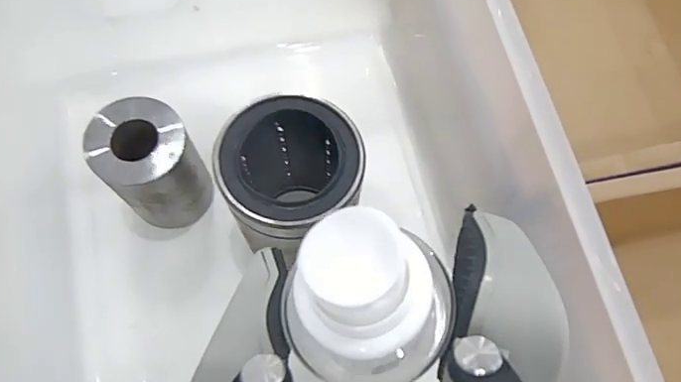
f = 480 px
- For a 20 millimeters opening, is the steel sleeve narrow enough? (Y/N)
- N
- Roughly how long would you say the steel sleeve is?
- Measured along its longest side, the steel sleeve is about 57 millimeters.
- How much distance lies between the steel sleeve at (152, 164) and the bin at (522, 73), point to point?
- The Euclidean distance from the steel sleeve to the bin measures 135 millimeters.
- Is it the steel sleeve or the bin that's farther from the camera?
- Given the steel sleeve and the bin, the farther one from the lens is the steel sleeve.
